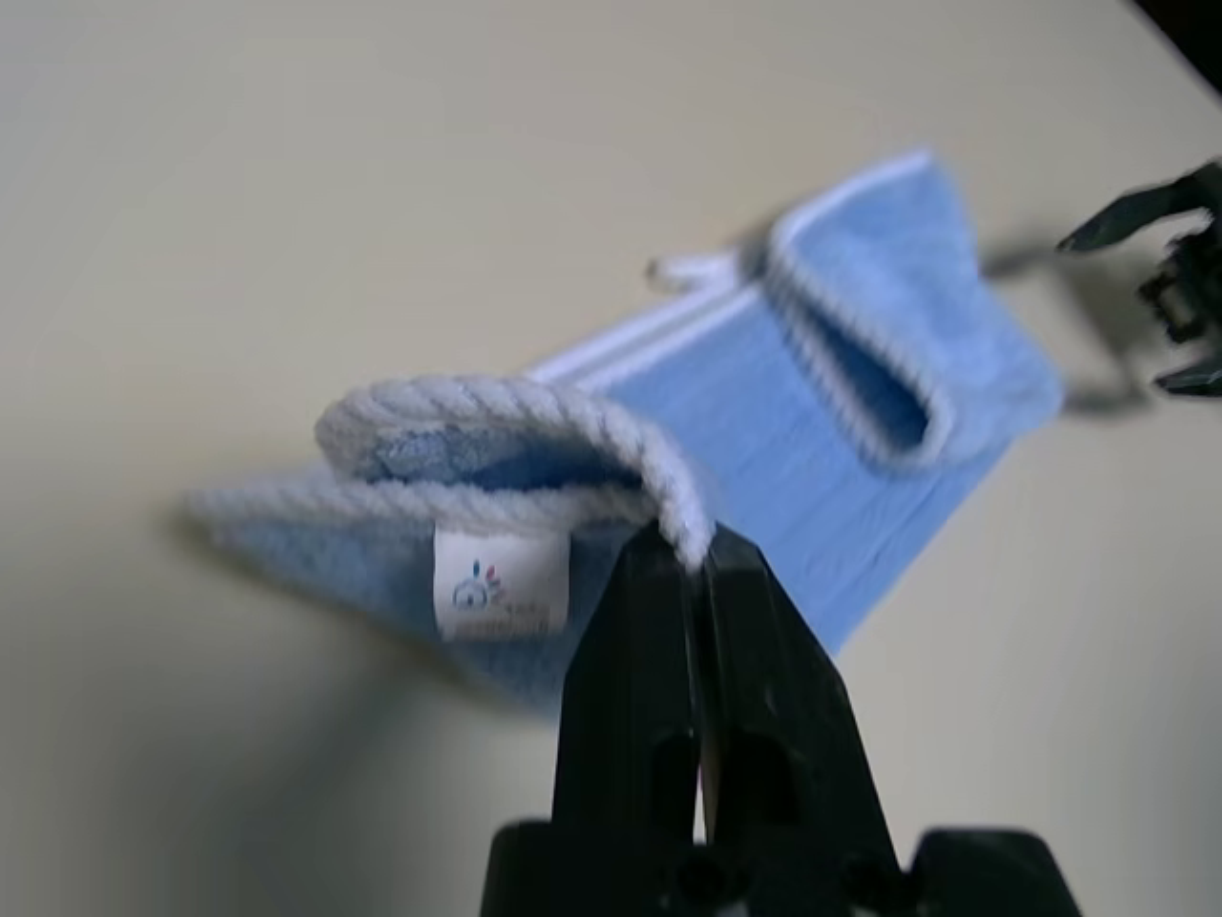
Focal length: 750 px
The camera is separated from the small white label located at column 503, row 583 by 12.6 cm.
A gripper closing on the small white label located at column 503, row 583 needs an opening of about 2.2 cm.
